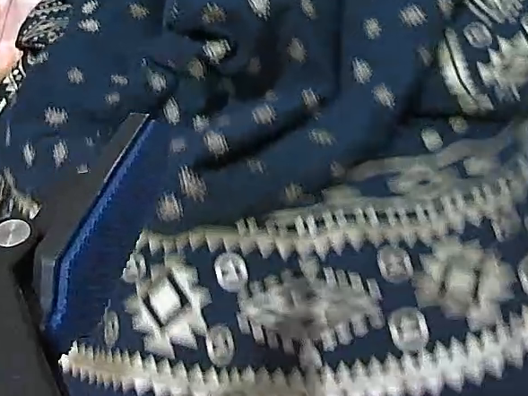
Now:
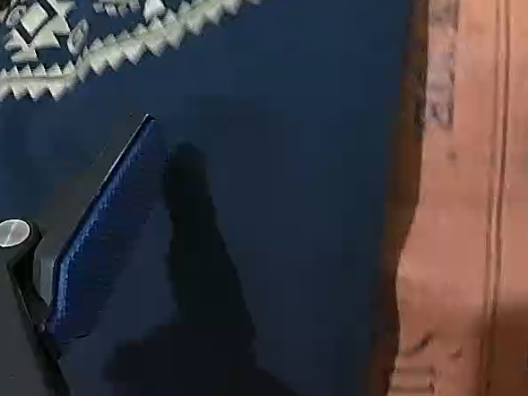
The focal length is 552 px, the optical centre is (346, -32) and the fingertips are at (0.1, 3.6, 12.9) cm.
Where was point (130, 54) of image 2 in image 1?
out of view
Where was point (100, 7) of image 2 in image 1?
[245, 323]
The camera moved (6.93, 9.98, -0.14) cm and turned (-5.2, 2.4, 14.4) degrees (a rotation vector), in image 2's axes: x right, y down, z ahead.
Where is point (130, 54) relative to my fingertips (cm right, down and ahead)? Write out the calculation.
Match in image 1: out of view, so can't triangulate
Estimated depth: about 14.6 cm
Right of the camera: about -6.1 cm
Down from the camera: about 2.4 cm
Offset = (right, down, depth) - fingertips = (-6.1, 2.4, 14.6) - (0.1, 3.6, 12.9) = (-6.2, -1.2, 1.7) cm
Is that point where the fingertips would close? no
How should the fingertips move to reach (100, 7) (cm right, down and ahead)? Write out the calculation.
Match in image 1: (245, 323)
Lens distortion: too large to triangulate
Estimated depth: about 16.9 cm
Right of the camera: about -8.1 cm
Down from the camera: about 1.3 cm
Offset = (right, down, depth) - fingertips = (-8.1, 1.3, 16.9) - (0.1, 3.6, 12.9) = (-8.2, -2.3, 4.0) cm
Is that point where the fingertips would close? no
